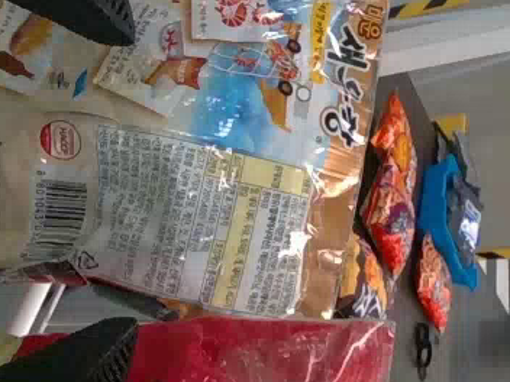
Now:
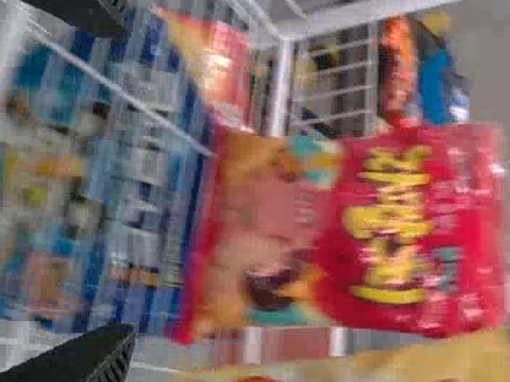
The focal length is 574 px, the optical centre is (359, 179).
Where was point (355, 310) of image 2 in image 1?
out of view
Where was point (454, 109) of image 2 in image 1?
[463, 224]
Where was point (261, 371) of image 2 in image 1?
out of view
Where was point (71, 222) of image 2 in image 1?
out of view
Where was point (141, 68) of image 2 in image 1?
out of view
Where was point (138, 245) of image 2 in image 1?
out of view
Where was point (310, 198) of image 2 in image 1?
out of view
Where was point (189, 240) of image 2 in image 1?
out of view
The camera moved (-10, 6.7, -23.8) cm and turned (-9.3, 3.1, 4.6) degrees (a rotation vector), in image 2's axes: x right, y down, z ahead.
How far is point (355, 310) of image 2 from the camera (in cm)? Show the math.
Match in image 1: out of view, so can't triangulate
Depth ~ 36.7 cm
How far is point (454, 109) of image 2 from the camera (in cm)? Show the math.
Match in image 1: (463, 224)
Lens distortion: small
With the camera's turn undone = (463, 224) rotated by (9.3, -3.1, -4.6) degrees = (431, 124)
Disparity in x = 431 - 454 = -23 px
Pixels from centre = 431 - 359 = 72 px
Depth = (focal length * move right - pixels from centre * move ahead) / disparity = (574 * (-10) - 72 * (-23.8)) / (-23) = (-5740 - (-1713.6)) / (-23) = -4026.4 / (-23) = 175.1 cm
